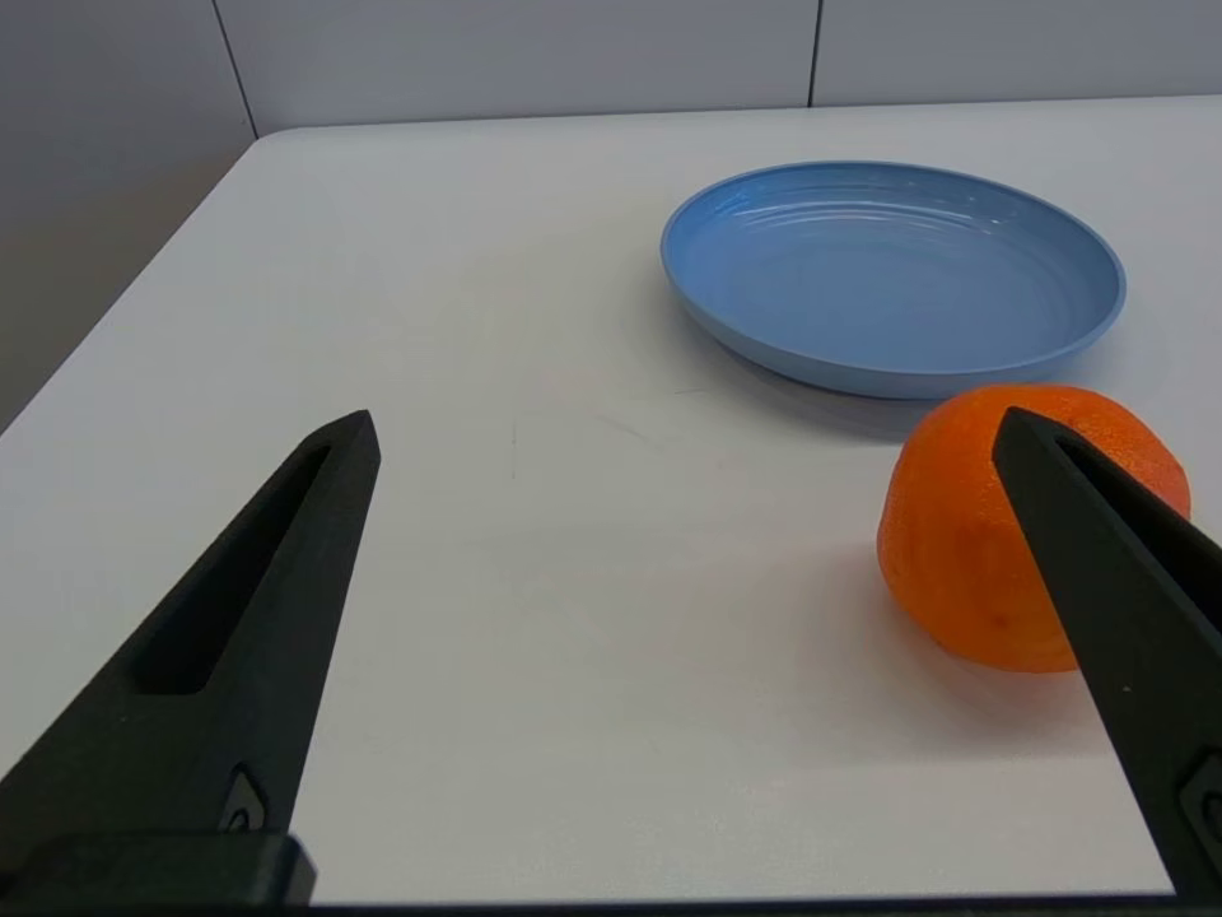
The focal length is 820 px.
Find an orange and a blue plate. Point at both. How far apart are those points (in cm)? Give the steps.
Orange: pixel (955, 552), depth ≈ 21.3 cm
Blue plate: pixel (892, 278), depth ≈ 39.5 cm
Gap across the image ≈ 12.1 cm
Depth gap = 39.5 - 21.3 = 18.2 cm
Straight-line distance = √(gap across the image² + depth gap²) = √(12.1² + 18.2²) = 21.9 cm
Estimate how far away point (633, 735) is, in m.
0.224
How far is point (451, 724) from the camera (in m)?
0.228
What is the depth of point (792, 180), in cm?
43.3
